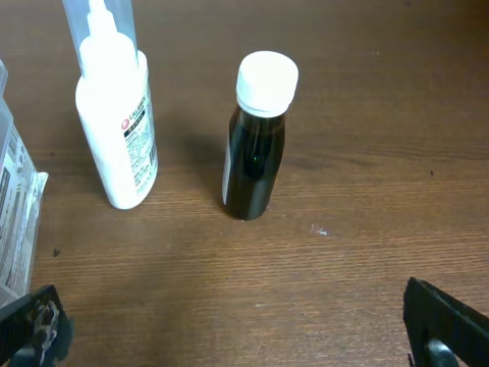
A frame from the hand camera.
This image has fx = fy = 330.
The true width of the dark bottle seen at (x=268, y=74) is 32 mm.
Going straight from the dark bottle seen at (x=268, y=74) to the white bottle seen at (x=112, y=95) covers 79 mm.
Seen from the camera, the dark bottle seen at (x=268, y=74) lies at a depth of 163 mm.
